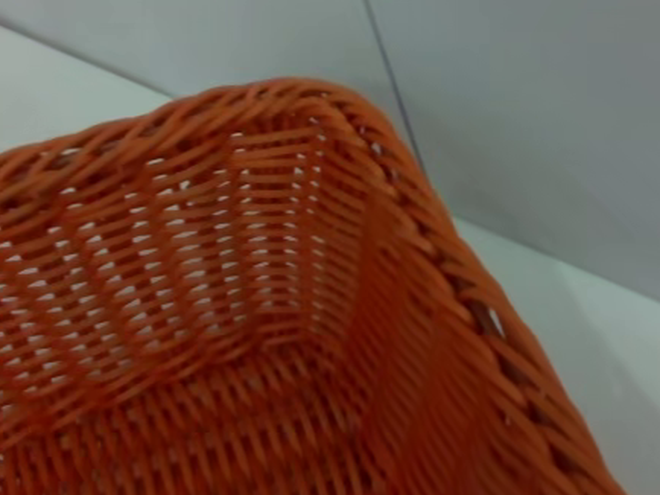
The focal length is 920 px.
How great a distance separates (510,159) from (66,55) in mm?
313

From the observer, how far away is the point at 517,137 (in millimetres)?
292

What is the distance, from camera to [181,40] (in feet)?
1.360

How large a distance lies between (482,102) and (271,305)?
0.349 feet

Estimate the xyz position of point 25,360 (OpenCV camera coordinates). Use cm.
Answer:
(-10.2, 3.8, 32.2)

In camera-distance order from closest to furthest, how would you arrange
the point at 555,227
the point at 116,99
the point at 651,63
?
the point at 651,63 < the point at 555,227 < the point at 116,99

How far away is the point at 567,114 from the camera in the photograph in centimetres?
26.6

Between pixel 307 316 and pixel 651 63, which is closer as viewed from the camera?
pixel 651 63

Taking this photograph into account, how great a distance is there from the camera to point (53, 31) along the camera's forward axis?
0.520m

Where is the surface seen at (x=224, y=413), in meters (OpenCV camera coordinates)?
(-0.036, 0.058, 0.327)

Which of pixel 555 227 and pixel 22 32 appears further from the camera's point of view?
pixel 22 32

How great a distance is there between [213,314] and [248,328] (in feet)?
0.046

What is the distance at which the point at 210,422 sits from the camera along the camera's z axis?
1.071 feet

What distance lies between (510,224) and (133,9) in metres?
0.207

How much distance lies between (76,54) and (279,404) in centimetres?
28.1

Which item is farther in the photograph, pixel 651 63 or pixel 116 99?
pixel 116 99

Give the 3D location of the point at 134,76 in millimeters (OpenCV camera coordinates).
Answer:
(-101, -89, 486)

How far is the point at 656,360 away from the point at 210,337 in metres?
0.154

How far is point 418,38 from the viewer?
290 mm

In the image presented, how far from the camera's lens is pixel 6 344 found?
0.316 metres

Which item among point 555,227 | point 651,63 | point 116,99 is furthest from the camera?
point 116,99

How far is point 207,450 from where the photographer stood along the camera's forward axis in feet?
1.047

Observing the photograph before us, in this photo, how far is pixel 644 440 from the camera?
0.901ft
